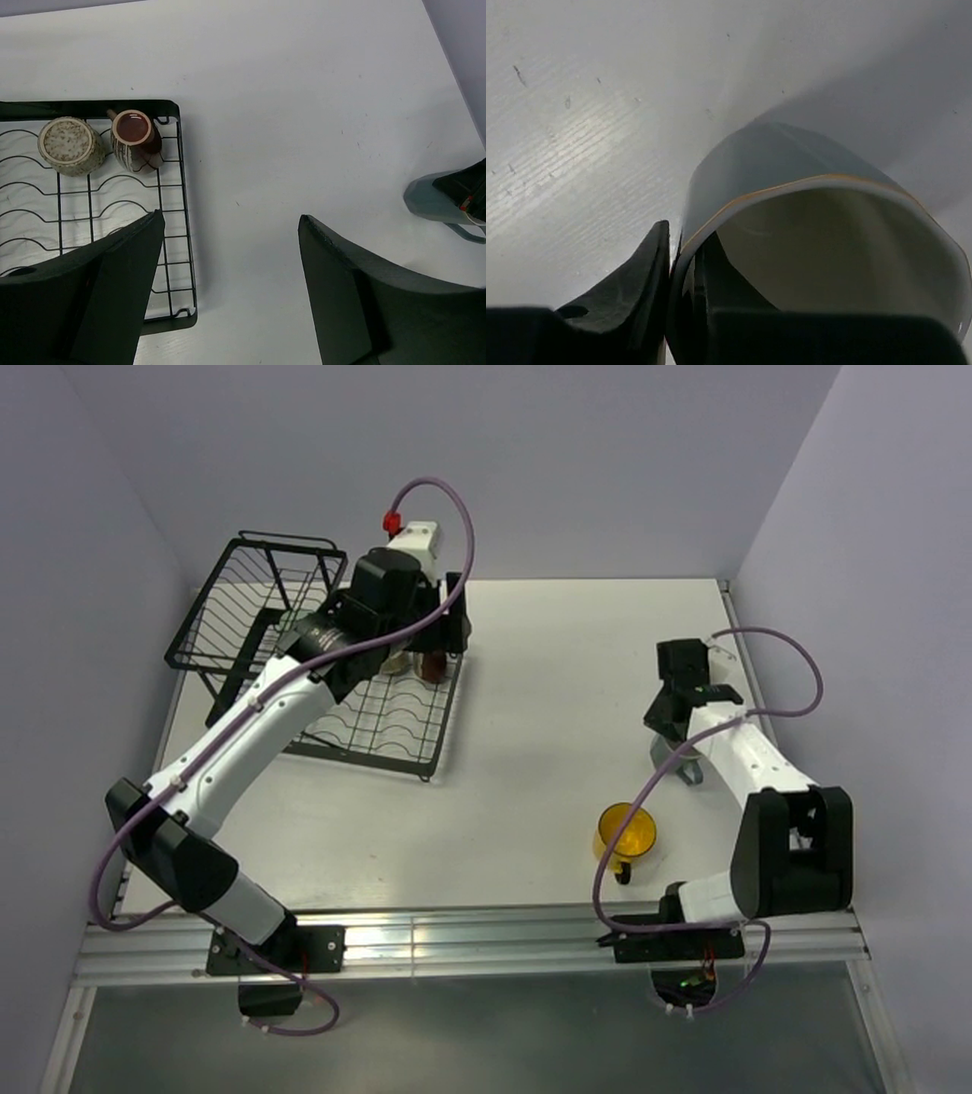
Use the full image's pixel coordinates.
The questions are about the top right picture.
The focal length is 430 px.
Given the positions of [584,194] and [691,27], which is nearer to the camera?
[691,27]

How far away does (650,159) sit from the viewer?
0.736 ft

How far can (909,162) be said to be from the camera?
0.730 feet

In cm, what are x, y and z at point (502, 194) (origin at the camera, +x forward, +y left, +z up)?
(23.1, 12.8, -0.7)

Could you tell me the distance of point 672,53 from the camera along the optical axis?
0.693ft

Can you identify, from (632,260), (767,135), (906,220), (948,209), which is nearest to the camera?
(632,260)

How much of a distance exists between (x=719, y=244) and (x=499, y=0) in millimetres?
180

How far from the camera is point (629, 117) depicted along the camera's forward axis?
0.719ft

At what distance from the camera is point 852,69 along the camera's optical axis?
21.2 cm

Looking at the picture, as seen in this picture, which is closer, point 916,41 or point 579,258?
point 916,41

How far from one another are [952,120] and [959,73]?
23mm

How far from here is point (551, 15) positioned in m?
0.207

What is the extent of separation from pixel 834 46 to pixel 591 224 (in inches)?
6.23

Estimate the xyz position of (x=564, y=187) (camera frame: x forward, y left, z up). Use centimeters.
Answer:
(22.9, 9.1, -0.3)

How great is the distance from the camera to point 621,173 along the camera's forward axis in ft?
0.743

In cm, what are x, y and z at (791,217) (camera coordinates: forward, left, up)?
(21.8, -3.1, -1.8)

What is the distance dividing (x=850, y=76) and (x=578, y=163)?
14.8 cm

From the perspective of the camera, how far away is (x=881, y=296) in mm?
173

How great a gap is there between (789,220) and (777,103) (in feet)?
0.196

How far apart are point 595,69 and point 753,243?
0.392 feet

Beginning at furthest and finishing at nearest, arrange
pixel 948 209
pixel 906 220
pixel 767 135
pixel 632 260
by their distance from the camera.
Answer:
1. pixel 948 209
2. pixel 767 135
3. pixel 906 220
4. pixel 632 260

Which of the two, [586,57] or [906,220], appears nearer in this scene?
[906,220]

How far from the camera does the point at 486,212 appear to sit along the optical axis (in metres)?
0.234
